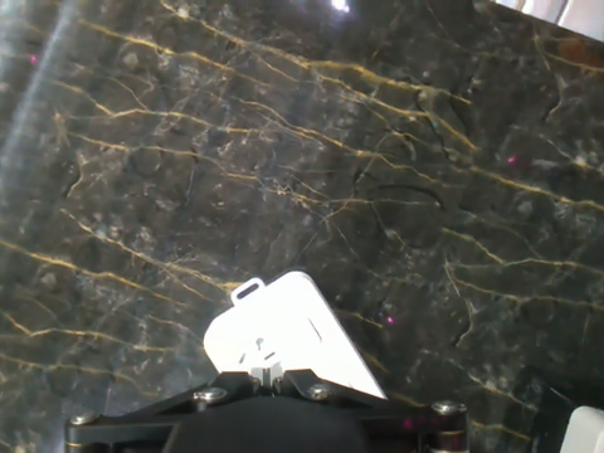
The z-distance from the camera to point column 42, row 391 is 35 cm.
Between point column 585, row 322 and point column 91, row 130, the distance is 32 cm.
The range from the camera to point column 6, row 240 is 34 cm.
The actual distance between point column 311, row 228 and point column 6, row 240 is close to 19 cm.
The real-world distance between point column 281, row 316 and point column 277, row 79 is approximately 14 cm.
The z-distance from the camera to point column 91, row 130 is 34 cm.
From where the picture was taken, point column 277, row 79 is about 34 cm away.
